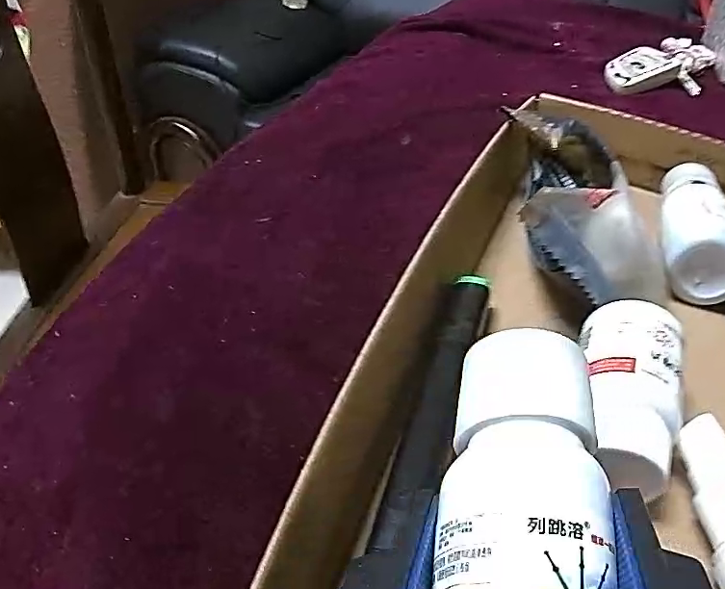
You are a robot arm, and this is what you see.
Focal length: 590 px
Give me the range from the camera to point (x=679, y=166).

24.7 centimeters

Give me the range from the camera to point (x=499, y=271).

22.7 centimeters

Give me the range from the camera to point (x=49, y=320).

61.2 centimeters

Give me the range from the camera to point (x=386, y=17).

137.4 centimeters

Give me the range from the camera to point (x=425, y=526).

9.7 centimeters

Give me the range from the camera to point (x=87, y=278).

66.4 centimeters

